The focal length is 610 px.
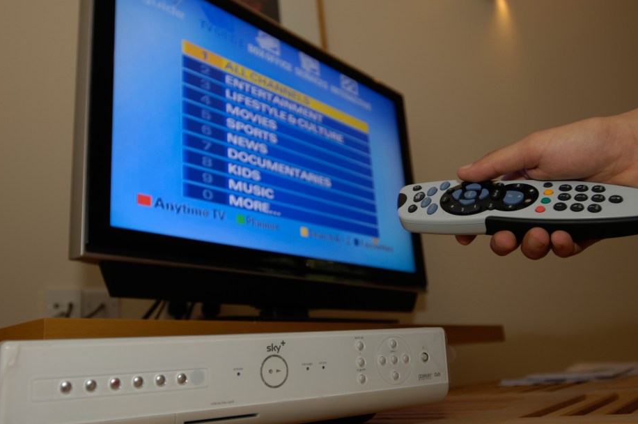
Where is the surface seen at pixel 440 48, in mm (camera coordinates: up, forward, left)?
(457, 1697, -340)

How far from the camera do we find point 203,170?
81 centimetres

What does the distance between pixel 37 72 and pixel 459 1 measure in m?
1.21

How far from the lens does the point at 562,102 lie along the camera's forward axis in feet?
5.76

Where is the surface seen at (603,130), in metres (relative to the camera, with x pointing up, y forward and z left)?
(0.10, 0.73, -0.34)

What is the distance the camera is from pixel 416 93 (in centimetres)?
164

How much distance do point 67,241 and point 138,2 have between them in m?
0.45

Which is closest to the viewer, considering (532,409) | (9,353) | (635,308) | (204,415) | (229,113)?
(9,353)

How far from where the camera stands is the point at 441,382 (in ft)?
1.93

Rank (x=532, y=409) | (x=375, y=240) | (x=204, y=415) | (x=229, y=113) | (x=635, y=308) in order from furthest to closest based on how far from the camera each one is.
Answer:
(x=635, y=308) > (x=375, y=240) > (x=229, y=113) > (x=532, y=409) > (x=204, y=415)

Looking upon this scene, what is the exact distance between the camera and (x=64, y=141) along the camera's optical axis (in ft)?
3.44

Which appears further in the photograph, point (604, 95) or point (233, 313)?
point (604, 95)

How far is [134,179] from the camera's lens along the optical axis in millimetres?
723

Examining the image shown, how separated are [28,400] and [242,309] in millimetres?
902

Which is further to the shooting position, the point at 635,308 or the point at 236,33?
the point at 635,308

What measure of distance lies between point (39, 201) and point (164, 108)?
14.1 inches

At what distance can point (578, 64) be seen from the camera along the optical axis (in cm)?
181

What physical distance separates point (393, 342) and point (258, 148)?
444 mm

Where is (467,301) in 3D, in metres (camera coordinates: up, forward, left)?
(-0.23, 1.53, -0.37)

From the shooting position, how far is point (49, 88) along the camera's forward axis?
3.44 feet

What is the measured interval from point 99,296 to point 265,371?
2.16 feet

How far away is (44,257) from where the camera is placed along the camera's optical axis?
3.25ft

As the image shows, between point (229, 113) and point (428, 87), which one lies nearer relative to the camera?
point (229, 113)
